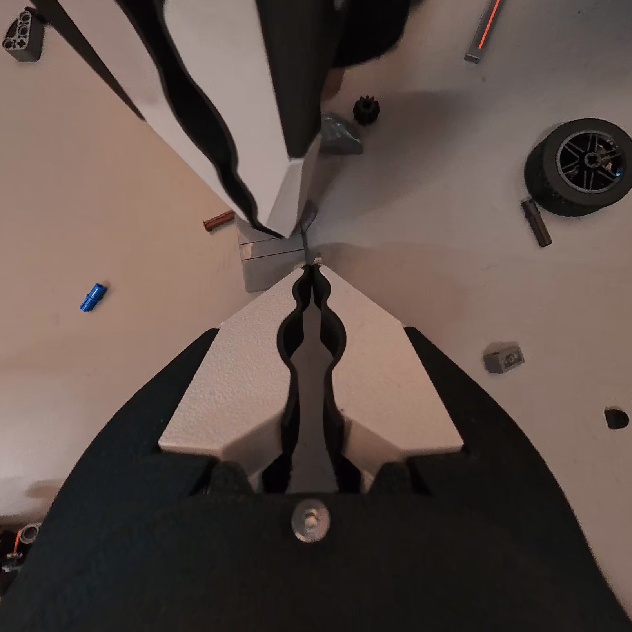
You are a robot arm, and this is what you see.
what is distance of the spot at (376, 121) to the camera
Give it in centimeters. Roughly 16.1 cm from the viewpoint.
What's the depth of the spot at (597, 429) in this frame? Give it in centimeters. The depth is 15.1 cm.
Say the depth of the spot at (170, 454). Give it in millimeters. Depth: 64 mm.
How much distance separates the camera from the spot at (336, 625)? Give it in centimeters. 4.2 cm or so.
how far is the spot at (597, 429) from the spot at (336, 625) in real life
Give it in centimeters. It comes to 16.8 cm.
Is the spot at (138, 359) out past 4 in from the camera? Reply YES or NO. YES.
